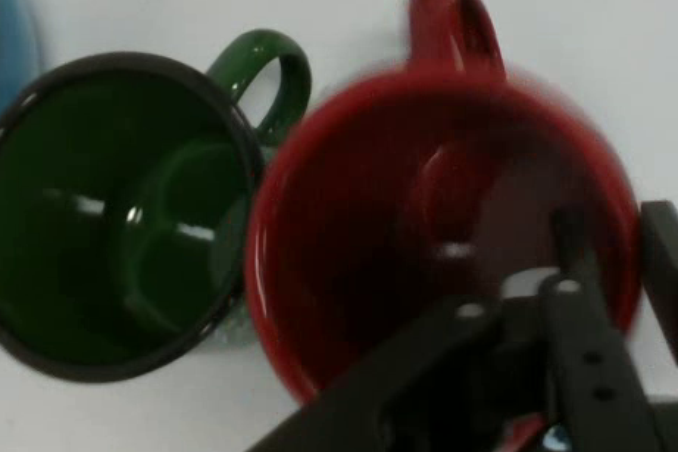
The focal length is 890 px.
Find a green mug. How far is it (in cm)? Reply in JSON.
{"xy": [115, 212], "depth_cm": 29.9}
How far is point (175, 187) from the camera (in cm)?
30.9
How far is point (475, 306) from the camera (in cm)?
14.5
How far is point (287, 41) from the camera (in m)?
0.271
